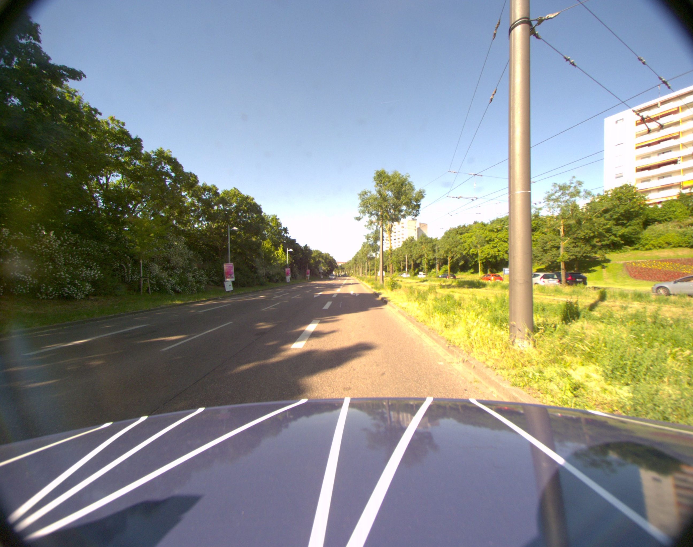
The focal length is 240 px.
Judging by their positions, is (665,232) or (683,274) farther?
(665,232)

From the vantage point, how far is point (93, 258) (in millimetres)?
14174

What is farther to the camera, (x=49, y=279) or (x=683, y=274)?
(x=683, y=274)

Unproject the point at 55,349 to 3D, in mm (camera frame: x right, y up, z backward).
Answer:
(-7439, -1873, -6195)

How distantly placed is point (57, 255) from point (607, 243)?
5794cm

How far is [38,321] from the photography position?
31.1 feet

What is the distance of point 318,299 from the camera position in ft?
55.2

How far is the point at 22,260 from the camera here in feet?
37.5

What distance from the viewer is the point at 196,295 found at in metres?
18.9

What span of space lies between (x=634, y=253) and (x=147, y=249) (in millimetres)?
54857

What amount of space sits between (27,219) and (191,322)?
11.9m

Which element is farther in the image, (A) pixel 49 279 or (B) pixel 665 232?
(B) pixel 665 232

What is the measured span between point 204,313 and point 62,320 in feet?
15.8

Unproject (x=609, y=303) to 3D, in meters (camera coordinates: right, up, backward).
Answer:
(12.31, -1.28, -11.44)

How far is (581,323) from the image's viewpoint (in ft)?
22.6

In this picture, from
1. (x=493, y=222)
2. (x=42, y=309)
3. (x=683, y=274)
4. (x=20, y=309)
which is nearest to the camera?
(x=20, y=309)

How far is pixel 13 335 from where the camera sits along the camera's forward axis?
7519mm

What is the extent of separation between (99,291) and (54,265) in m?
2.21

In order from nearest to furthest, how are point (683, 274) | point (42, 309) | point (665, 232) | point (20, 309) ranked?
point (20, 309) → point (42, 309) → point (683, 274) → point (665, 232)

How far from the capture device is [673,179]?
53.9 m

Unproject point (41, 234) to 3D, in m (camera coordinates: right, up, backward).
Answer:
(-16.35, 2.23, -12.96)

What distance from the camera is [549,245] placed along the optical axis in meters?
32.2

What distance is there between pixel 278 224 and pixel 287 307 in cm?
4278
